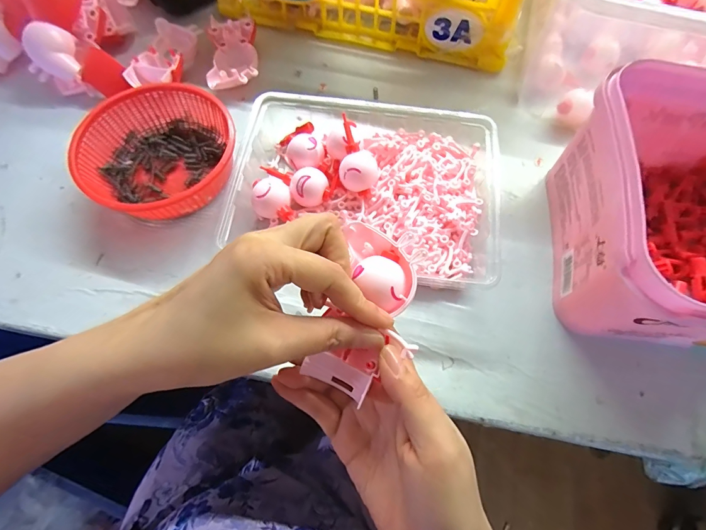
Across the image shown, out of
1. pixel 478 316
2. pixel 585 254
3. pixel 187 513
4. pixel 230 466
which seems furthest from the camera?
pixel 230 466

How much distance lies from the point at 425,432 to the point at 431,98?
1.179 ft

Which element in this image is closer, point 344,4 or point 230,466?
point 344,4

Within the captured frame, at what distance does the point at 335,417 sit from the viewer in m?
0.226

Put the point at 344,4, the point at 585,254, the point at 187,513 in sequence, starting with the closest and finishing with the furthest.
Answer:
the point at 585,254 < the point at 187,513 < the point at 344,4

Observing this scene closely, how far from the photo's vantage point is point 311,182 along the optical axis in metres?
0.309

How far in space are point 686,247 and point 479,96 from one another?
24.7cm

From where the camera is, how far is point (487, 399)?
273 mm

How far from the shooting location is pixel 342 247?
0.203m

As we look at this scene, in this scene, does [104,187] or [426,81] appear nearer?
[104,187]

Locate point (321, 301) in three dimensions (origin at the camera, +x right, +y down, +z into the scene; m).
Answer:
(-0.018, 0.021, 0.211)

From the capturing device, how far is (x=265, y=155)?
0.353 m

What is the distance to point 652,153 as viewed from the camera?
32.7 cm

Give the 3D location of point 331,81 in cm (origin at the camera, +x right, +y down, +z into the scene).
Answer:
(-2.5, -21.0, 40.8)

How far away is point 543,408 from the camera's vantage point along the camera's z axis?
272 millimetres

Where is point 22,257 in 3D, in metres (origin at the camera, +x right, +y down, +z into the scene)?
(-0.296, -0.007, 0.318)

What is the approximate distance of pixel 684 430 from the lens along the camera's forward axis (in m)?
0.264

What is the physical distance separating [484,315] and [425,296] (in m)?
0.053

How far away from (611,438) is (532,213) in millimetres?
194

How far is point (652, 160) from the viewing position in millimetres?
332

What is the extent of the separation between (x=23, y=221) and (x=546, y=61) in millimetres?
535

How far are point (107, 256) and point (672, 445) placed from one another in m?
0.480

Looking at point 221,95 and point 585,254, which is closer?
point 585,254
